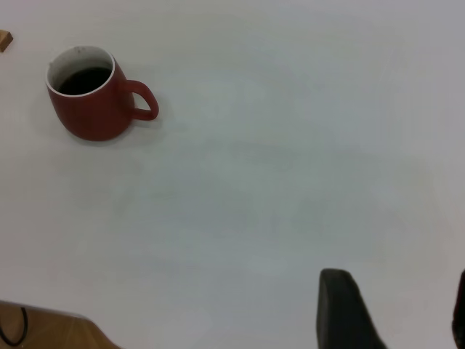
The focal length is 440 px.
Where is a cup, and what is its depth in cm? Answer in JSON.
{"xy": [93, 94], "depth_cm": 50.5}
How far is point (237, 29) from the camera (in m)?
0.677
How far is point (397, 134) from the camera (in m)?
0.583
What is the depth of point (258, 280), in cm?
48.9
